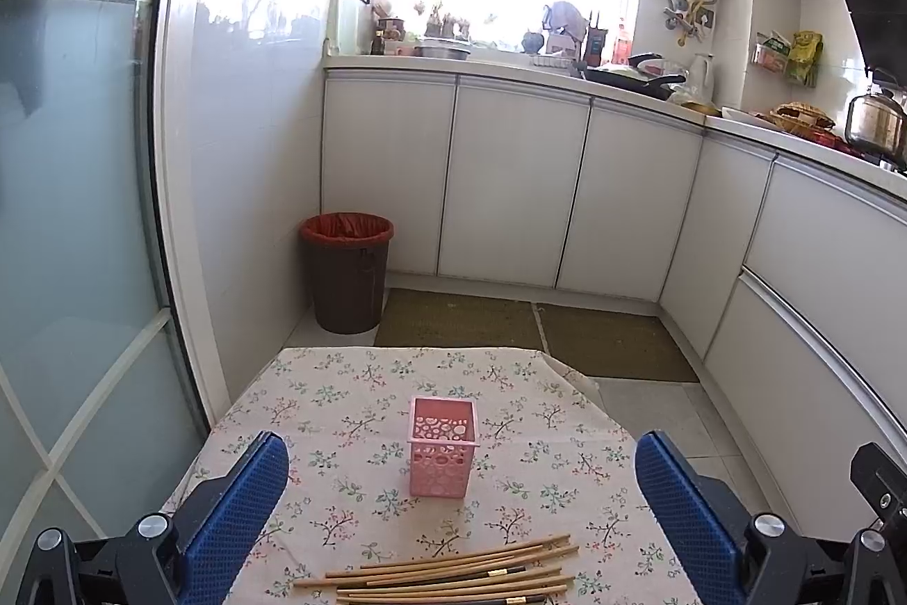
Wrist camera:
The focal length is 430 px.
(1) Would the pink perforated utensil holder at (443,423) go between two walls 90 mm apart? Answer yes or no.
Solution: Yes
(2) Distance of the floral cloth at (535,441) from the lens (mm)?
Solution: 590
